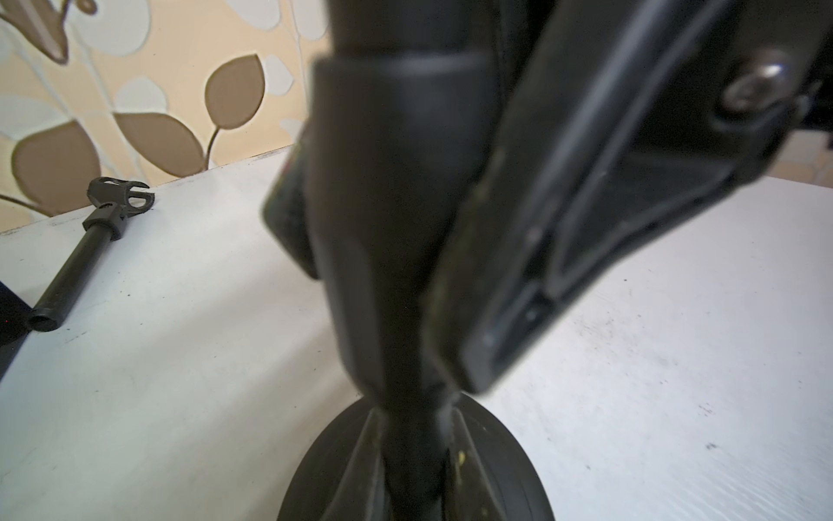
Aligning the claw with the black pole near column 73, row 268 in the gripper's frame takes 27.3 cm to the left and 2.2 cm down.
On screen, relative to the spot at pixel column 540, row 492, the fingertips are higher.
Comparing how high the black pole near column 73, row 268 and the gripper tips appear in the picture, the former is higher.
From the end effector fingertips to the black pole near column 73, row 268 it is 30.9 cm.
